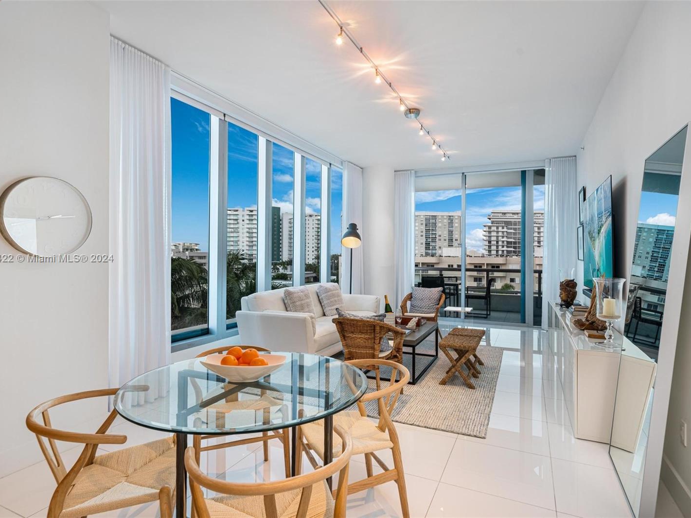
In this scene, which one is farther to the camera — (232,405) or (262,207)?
(262,207)

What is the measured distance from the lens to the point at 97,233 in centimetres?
292

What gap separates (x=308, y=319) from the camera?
162 inches

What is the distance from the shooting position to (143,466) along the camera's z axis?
1.68m

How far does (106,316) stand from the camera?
298 cm

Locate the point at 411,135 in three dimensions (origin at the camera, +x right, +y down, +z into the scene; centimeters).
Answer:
(91, -170, 568)

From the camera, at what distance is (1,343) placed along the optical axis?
2.38 meters

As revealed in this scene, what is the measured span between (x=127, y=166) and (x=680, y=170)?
12.0ft

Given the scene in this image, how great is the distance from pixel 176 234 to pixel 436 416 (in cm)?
322

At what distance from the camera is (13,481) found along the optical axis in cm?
231

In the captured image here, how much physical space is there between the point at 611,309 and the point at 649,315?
1.96 feet

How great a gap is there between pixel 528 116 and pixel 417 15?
2.59m

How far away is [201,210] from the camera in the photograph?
4.69m

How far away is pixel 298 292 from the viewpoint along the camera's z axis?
5.04m

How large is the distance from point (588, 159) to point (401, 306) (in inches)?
119

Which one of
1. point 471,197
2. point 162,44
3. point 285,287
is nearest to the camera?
point 162,44

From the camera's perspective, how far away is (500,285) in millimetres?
7610

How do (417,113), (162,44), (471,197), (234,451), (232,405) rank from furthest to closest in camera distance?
(471,197) → (417,113) → (162,44) → (234,451) → (232,405)

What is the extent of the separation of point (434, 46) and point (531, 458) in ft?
9.96

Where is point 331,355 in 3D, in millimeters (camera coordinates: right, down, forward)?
(-160, 1130, 4825)

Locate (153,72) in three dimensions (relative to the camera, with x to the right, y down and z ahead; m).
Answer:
(-1.64, -1.59, 3.53)

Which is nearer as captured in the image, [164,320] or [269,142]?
[164,320]

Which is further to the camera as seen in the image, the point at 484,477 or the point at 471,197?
the point at 471,197
